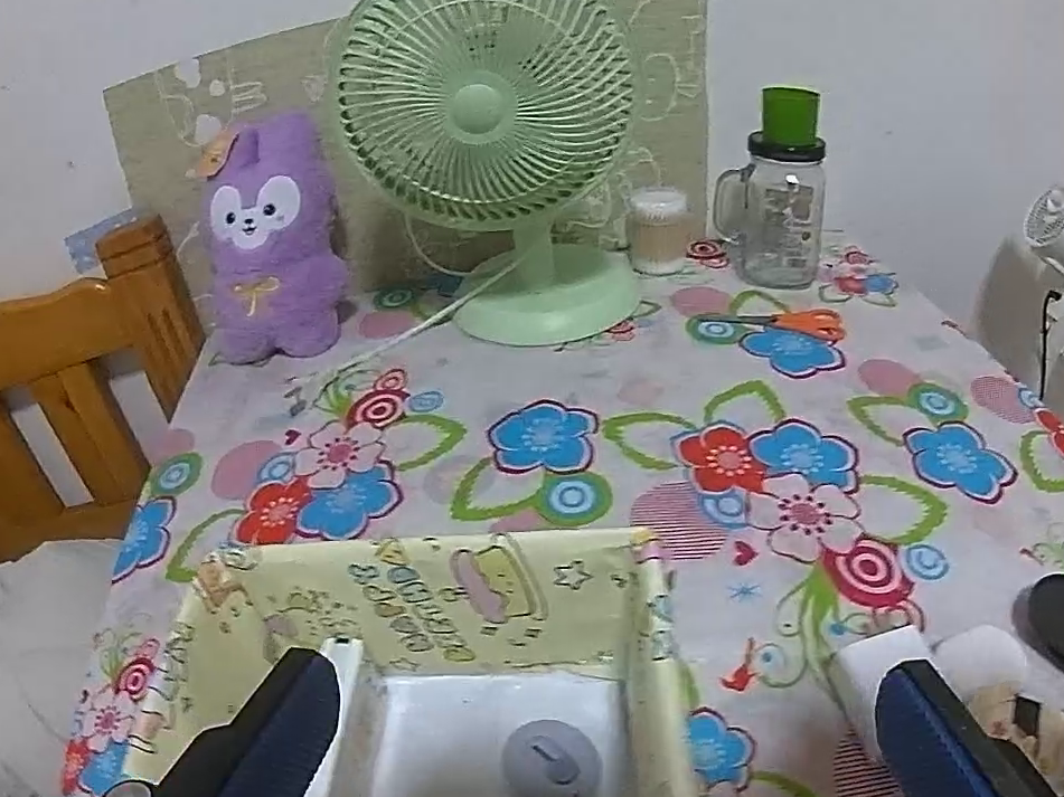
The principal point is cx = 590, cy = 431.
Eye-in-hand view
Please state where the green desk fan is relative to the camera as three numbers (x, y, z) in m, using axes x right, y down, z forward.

-0.077, -0.219, 0.409

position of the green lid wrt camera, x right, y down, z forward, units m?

0.165, -0.302, 0.528

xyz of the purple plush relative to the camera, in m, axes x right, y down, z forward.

-0.284, -0.192, 0.524

